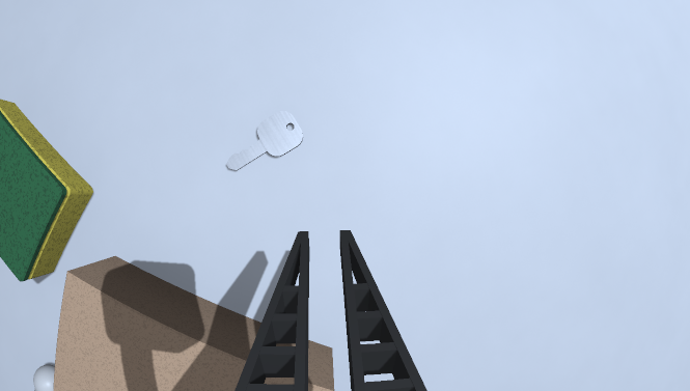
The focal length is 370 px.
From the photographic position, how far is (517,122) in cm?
19.0

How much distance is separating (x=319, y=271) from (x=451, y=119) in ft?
0.347

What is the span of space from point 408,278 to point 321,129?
3.53 inches

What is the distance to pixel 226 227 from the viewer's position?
183mm

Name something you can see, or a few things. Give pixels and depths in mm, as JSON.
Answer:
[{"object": "sponge", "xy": [18, 188], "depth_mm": 144}, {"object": "bulb", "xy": [43, 387], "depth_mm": 153}, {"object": "key", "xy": [270, 140], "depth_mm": 180}, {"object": "box", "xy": [158, 358], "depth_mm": 135}]

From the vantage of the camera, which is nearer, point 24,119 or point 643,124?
point 24,119

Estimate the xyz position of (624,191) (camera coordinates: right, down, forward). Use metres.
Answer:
(0.185, -0.002, 0.196)

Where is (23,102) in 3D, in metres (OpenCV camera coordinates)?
(-0.213, -0.062, 0.173)

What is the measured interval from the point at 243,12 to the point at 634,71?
0.264m

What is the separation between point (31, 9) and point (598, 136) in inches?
15.64

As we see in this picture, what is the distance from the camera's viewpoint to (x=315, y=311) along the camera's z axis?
186 mm

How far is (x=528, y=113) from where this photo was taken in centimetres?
19.1

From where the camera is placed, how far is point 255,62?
18.2 centimetres

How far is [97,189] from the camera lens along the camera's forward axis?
7.00 inches

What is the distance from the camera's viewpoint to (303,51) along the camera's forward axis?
18.3cm

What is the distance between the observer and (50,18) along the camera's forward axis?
0.173 metres
